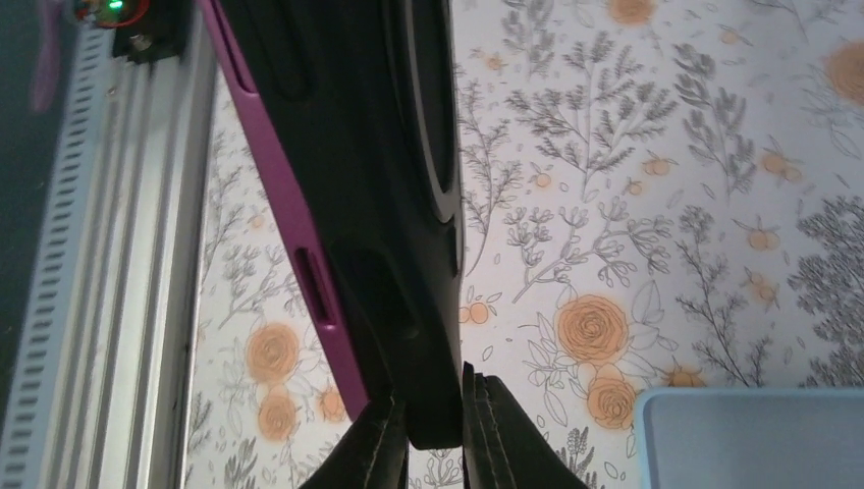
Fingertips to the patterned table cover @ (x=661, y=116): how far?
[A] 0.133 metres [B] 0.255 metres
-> B
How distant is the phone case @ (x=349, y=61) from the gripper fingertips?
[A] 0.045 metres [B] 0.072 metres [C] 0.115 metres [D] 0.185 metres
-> B
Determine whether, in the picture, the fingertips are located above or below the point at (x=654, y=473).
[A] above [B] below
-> A
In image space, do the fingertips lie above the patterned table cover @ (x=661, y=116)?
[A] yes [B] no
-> B
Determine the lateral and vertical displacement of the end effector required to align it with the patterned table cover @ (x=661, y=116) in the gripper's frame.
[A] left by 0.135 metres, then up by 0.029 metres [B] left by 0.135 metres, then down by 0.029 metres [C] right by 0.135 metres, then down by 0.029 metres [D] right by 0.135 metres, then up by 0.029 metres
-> D
